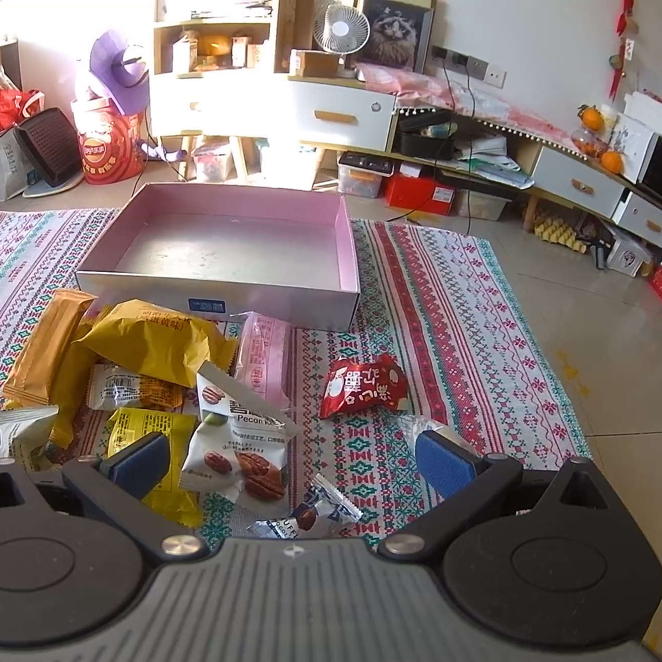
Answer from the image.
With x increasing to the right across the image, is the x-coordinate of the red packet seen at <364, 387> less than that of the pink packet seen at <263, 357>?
No
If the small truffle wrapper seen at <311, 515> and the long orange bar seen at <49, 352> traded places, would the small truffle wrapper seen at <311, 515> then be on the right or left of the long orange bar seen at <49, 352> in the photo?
Left
